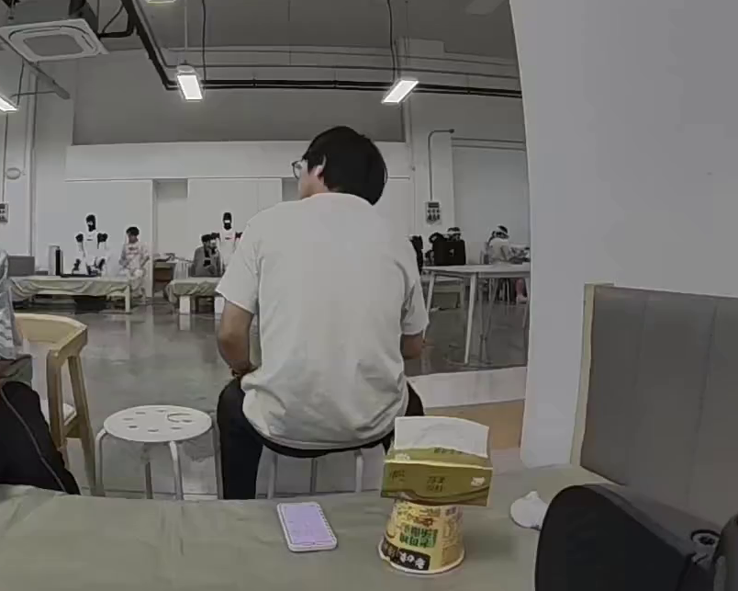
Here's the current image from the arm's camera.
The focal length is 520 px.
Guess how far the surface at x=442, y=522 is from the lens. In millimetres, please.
That's 721 mm.
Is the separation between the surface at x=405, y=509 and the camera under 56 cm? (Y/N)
N
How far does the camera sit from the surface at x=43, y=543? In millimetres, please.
About 641 mm.
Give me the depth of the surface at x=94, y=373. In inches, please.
Close to 148.4 in.
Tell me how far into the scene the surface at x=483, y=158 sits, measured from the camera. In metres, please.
Maybe 10.262 m.
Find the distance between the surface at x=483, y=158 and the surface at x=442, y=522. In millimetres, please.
It's about 10256 mm.
